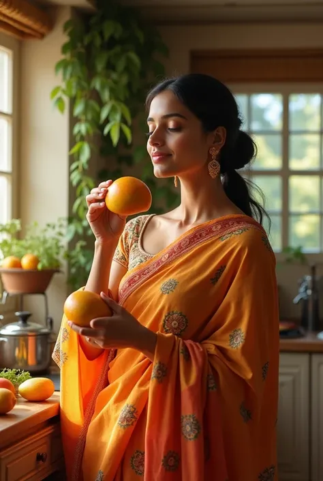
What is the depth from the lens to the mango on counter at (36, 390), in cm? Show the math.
Edges: (18, 389), (54, 389)
Physical size parallel to the image plane ≈ 9.5 cm
Size in pixels = 54 - 18 = 36 px
Focal length ≈ 740 px
Depth = focal length × physical size / size in pixels = 740 × 9.5 / 36 = 195.3 cm
